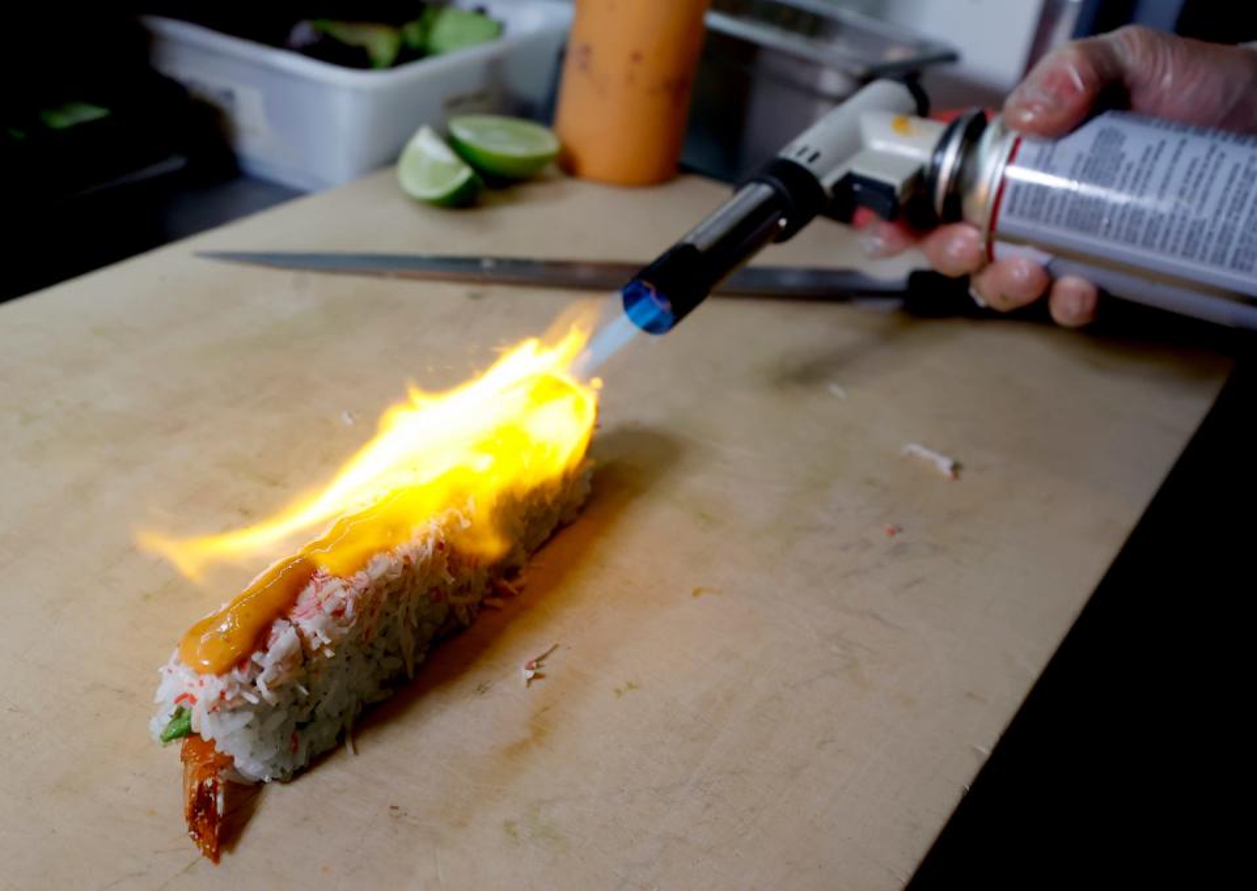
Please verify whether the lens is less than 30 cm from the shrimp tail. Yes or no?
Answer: No.
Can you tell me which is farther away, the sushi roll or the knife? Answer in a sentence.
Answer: Between the sushi roll and the knife, the more distant from the lens is the knife.
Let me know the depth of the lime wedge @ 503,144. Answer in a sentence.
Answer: From the lens, the lime wedge @ 503,144 is about 80.1 cm away.
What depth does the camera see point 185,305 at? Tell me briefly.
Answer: In camera coordinates, point 185,305 has a depth of 66.1 cm.
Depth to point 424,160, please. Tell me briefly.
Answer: The camera is separated from point 424,160 by 77.6 cm.
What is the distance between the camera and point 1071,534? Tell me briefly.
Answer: Point 1071,534 lies at roughly 61.0 cm from the camera.
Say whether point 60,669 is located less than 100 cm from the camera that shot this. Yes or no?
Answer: Yes.
